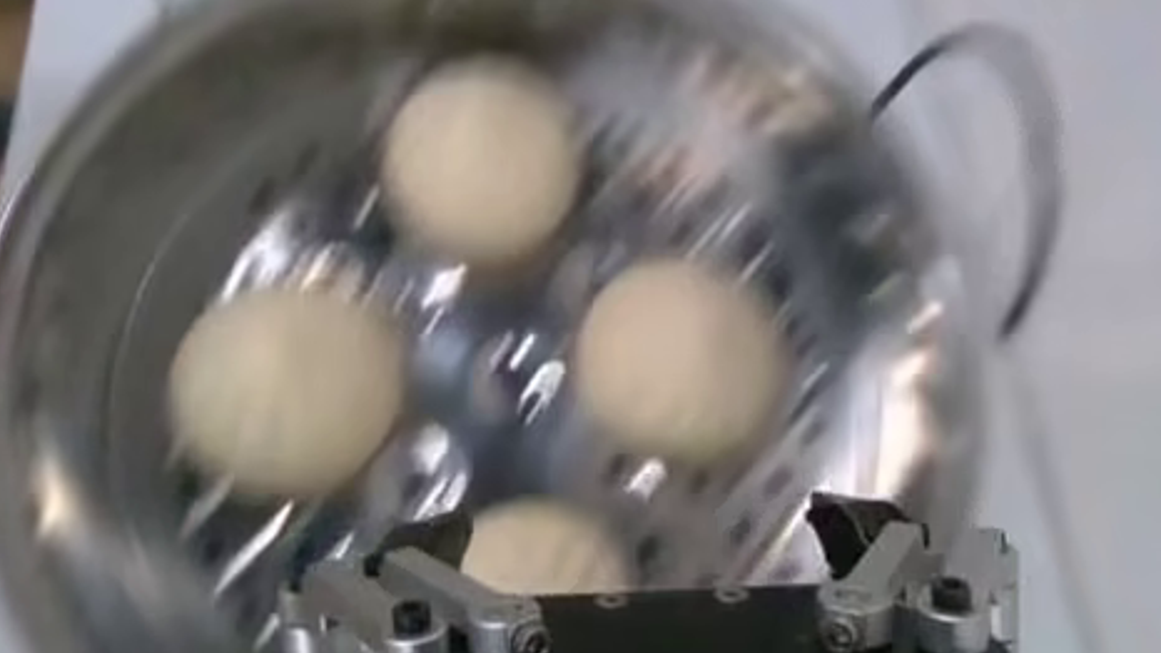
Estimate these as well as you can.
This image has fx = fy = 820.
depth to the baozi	298 mm
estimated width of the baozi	75 mm
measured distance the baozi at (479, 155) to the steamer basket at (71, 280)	141 mm
